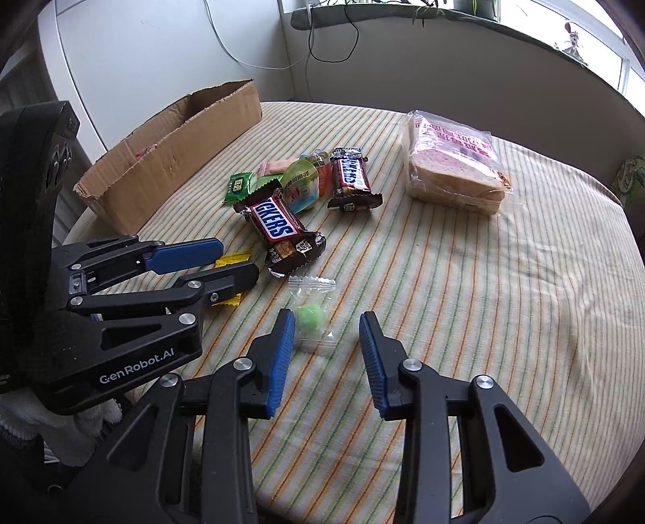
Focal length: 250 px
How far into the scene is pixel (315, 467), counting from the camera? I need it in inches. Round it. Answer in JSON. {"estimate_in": 3}
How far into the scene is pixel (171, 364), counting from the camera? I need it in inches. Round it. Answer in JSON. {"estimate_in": 3}
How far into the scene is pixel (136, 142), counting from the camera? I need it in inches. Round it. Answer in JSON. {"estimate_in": 11}
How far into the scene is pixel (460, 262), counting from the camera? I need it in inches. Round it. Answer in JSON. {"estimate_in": 6}
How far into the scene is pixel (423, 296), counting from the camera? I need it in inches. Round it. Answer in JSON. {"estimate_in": 5}
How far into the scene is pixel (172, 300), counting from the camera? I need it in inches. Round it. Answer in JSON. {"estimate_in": 4}
